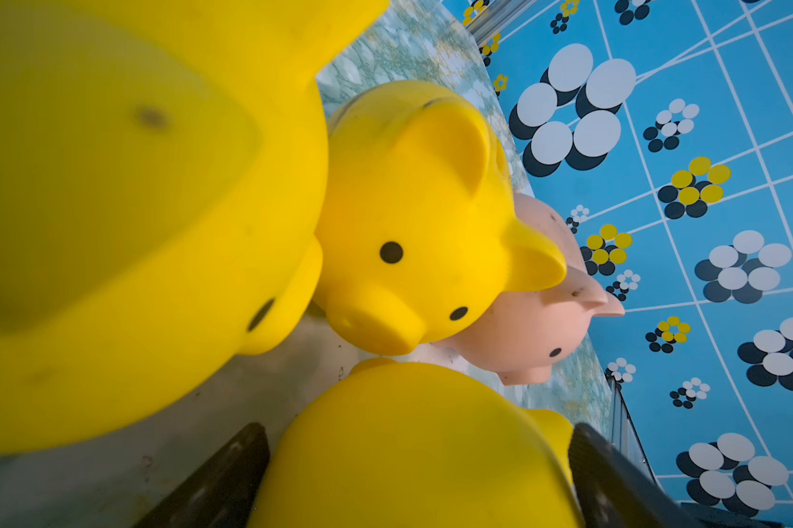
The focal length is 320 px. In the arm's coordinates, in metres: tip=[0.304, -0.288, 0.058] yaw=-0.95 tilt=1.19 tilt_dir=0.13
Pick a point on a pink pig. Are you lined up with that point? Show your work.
Pink pig: at (529, 330)
Where the gripper would land if it went straight down: (410, 441)
Offset right in the image ~ 0.087 m
Offset up in the image ~ 0.050 m
Image right, in the arm's axes = (cos(yaw), sin(yaw)) = (cos(-0.95), sin(-0.95)) = (0.582, -0.813)
Image up, in the arm's axes = (-sin(yaw), cos(yaw)) = (0.813, 0.582)
Move = offset right * image right + offset up * image up = 0.087 * (0.582, -0.813) + 0.050 * (0.813, 0.582) = (0.091, -0.042) m
Goal = tip + move = (0.304, -0.288) + (0.091, -0.042) = (0.395, -0.330) m
Distance to move = sqrt(0.091**2 + (-0.042)**2) = 0.100 m
Lined up (within 0.02 m)? 0.100 >= 0.02, so no
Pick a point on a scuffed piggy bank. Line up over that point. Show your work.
Scuffed piggy bank: at (428, 244)
Where the gripper would land if it went straight down: (410, 441)
Offset right in the image ~ -0.008 m (measured parallel to the ground, though from here the point appears right of the landing spot)
Offset up in the image ~ 0.055 m
Image right, in the arm's axes = (cos(yaw), sin(yaw)) = (cos(-0.95), sin(-0.95)) = (0.582, -0.813)
Image up, in the arm's axes = (-sin(yaw), cos(yaw)) = (0.813, 0.582)
Move = offset right * image right + offset up * image up = -0.008 * (0.582, -0.813) + 0.055 * (0.813, 0.582) = (0.040, 0.039) m
Goal = tip + move = (0.304, -0.288) + (0.040, 0.039) = (0.344, -0.249) m
Distance to move = sqrt(0.040**2 + 0.039**2) = 0.056 m
Lined up before the move (within 0.02 m)? 0.056 >= 0.02, so no
